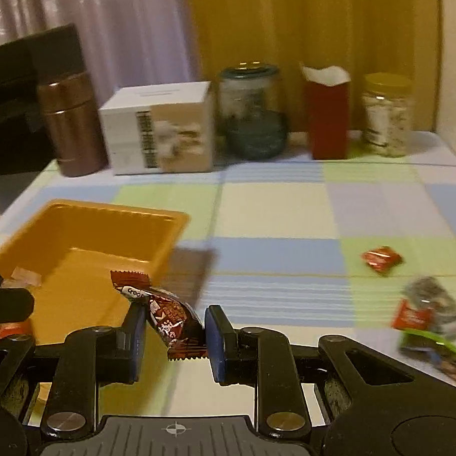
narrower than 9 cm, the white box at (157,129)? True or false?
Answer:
False.
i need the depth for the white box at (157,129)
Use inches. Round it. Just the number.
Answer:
25
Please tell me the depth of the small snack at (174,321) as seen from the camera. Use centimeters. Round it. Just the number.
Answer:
13
